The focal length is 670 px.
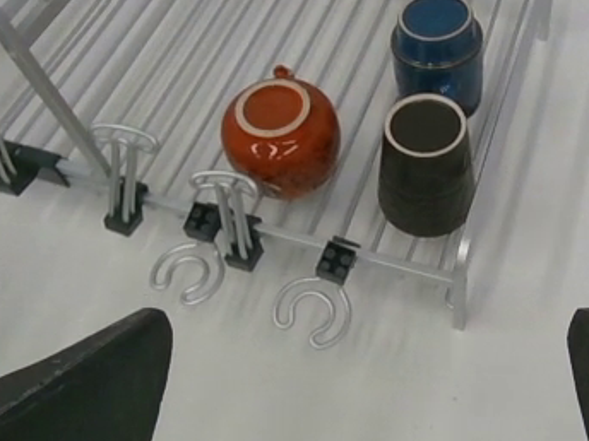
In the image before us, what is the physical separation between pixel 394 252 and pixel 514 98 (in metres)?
0.18

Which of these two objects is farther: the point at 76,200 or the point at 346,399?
the point at 76,200

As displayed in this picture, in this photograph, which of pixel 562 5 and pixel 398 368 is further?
pixel 562 5

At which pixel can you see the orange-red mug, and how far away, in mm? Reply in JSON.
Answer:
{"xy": [279, 135], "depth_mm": 443}

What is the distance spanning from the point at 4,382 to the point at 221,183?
315mm

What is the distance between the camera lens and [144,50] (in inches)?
25.94

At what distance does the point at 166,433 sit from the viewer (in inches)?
17.98

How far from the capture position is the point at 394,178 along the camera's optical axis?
1.360 ft

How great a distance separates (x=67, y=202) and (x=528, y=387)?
39.1 cm

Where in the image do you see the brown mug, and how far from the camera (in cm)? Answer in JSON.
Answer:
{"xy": [427, 163], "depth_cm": 39.0}

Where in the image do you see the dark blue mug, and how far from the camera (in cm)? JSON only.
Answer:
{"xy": [437, 47], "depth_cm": 43.6}

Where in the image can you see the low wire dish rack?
(163, 21)

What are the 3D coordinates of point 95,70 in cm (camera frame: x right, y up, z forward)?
(-18.1, 13.8, 65.0)

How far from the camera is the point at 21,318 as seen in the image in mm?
525

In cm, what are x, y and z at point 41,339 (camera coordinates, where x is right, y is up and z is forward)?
(-18.1, -8.7, 51.2)

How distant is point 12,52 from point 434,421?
0.33 metres

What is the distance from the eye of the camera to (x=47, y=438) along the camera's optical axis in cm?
10.0

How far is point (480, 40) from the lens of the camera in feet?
1.47

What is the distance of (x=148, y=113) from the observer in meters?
0.61

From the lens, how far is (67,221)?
0.57 meters

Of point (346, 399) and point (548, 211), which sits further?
point (548, 211)
